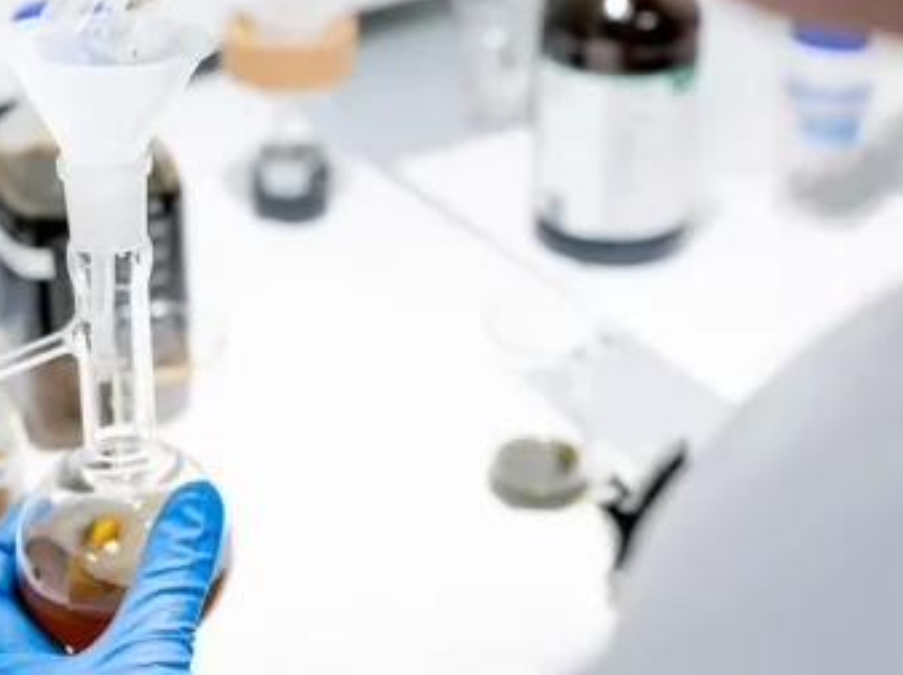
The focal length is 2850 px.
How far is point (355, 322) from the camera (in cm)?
160.0
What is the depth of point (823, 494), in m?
0.842
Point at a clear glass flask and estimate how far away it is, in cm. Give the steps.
Location: (103, 464)
Edges: (76, 646), (146, 170)
Apparent size = sqrt((146 - 76)**2 + (646 - 170)**2) = 481 px
Physical size ~ 20.8 cm
Depth = focal length * physical size / apparent size = 2850 * 20.8 / 481 = 123.2 cm
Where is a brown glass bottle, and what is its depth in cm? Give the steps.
Location: (44, 269)
Edges: (14, 108), (162, 416)
Apparent size = sqrt((162 - 14)**2 + (416 - 108)**2) = 342 px
Physical size ~ 17.3 cm
Depth = focal length * physical size / apparent size = 2850 * 17.3 / 342 = 144.2 cm
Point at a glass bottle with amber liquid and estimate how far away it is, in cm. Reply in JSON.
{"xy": [617, 108], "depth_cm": 161.6}
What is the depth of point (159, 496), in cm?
122.4
